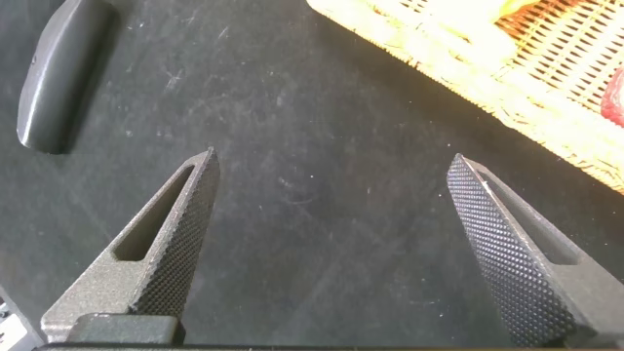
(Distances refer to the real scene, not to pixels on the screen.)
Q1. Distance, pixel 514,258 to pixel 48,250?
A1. 448 mm

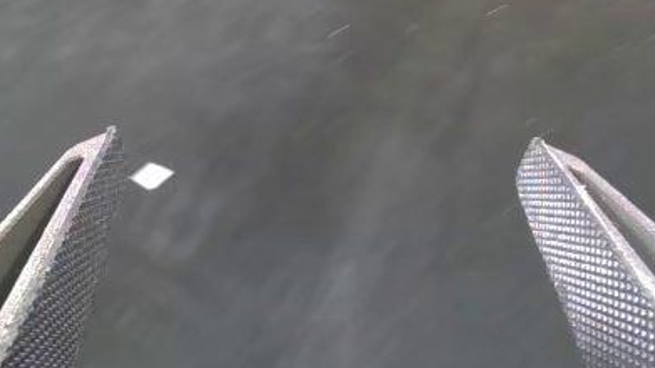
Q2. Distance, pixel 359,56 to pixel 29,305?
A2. 318 mm

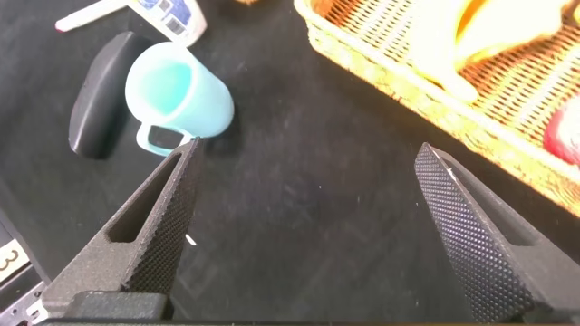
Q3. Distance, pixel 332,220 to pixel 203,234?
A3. 151 mm

